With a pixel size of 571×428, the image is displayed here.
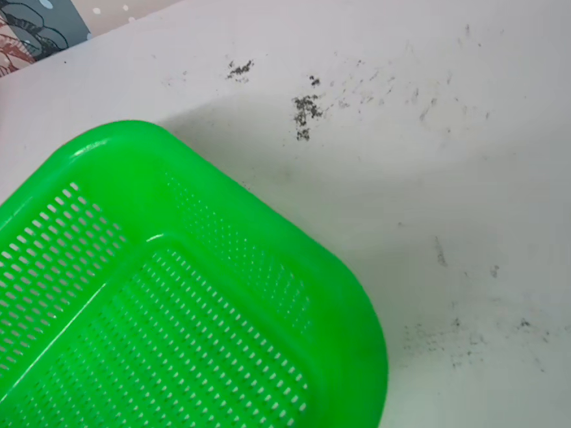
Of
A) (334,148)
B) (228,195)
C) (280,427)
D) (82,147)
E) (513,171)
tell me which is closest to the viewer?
(228,195)

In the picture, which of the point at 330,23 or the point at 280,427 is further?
the point at 330,23

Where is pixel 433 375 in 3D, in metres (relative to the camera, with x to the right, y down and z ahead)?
(0.088, 0.093, 0.276)

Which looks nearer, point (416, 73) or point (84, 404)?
point (84, 404)

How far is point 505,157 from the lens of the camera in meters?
0.334

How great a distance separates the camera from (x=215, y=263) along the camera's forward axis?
1.089ft

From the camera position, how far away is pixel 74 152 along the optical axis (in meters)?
0.297

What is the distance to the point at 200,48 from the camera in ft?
1.547

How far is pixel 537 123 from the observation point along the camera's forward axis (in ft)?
1.120

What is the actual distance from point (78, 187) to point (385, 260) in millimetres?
226

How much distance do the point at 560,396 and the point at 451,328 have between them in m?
0.063

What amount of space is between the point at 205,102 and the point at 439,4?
0.227 m

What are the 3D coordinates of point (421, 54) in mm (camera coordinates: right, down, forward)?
(113, -126, 397)

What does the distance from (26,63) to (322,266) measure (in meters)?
0.540

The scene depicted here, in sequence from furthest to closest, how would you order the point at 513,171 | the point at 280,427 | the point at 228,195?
the point at 513,171
the point at 280,427
the point at 228,195

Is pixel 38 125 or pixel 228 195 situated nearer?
pixel 228 195

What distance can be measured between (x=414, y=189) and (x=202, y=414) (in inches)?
8.41

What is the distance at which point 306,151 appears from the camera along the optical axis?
376 millimetres

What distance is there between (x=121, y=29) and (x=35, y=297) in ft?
1.114

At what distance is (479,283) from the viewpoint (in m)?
0.296

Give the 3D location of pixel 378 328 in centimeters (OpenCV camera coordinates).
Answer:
(4.1, 4.8, 20.2)

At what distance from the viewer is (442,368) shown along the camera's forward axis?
0.907 ft

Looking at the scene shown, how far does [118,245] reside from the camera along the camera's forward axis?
346 mm
